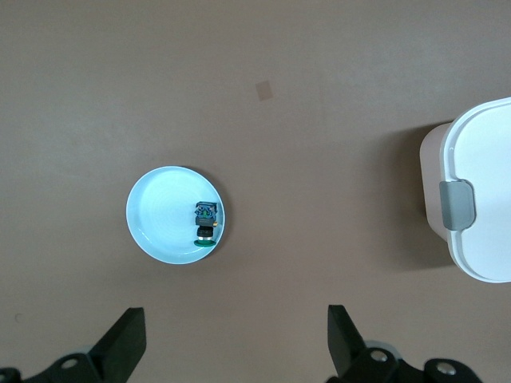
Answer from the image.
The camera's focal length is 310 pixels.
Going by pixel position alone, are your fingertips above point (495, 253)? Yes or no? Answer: no
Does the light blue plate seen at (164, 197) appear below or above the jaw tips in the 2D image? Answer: above
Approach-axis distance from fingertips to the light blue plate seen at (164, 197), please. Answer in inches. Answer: 16.4
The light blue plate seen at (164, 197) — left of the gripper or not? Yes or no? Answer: yes
